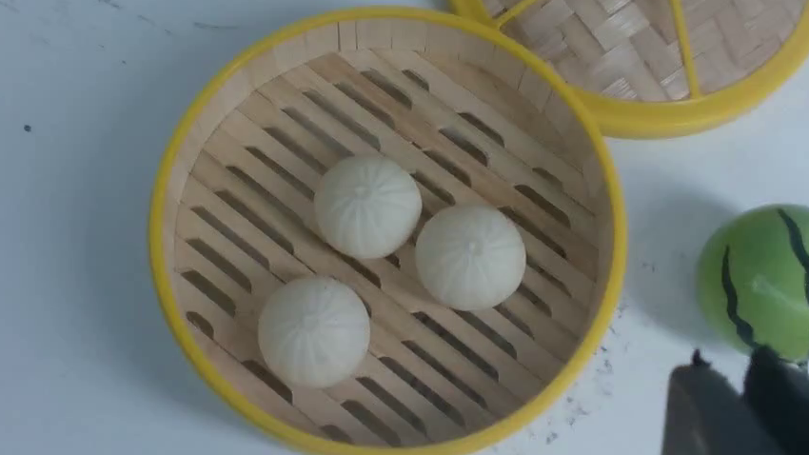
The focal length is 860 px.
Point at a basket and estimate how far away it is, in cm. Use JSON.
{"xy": [405, 84], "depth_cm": 45.3}
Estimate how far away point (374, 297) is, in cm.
42.5
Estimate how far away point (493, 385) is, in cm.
41.0
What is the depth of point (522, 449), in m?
0.43
